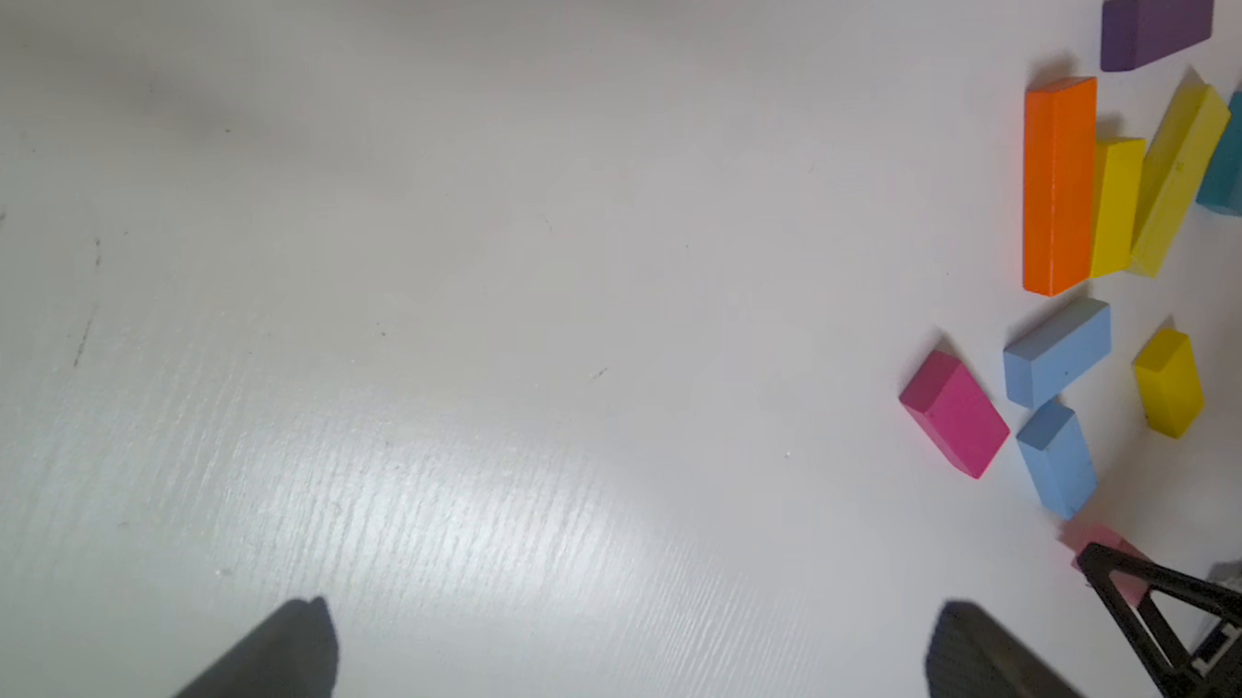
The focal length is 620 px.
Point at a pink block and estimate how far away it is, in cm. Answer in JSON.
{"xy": [945, 398], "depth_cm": 27.4}
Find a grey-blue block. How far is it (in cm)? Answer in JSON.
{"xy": [1068, 341], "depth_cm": 30.3}
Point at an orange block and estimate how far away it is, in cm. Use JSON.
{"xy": [1062, 106], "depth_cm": 26.4}
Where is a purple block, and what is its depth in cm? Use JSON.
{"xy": [1154, 21], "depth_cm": 27.6}
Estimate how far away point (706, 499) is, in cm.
24.6
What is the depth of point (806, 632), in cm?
28.9
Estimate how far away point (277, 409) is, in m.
0.173
